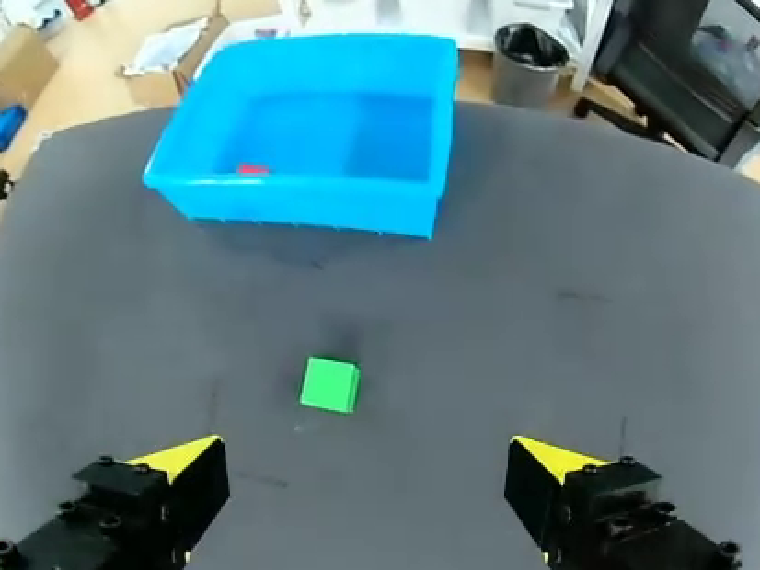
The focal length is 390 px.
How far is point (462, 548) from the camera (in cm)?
21.7
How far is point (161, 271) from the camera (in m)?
0.297
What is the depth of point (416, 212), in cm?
24.8
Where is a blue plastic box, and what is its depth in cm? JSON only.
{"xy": [324, 127], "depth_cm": 32.5}
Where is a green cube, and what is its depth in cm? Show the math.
Position in the image: (328, 383)
Edge pixels: (303, 380), (357, 390)
Span in pixels = √((357 - 303)² + (390 - 380)²) = 55 px
Physical span ≈ 3.4 cm
Depth = focal length · physical span / span in pixels = 390 · 3.4 / 55 = 24.1 cm
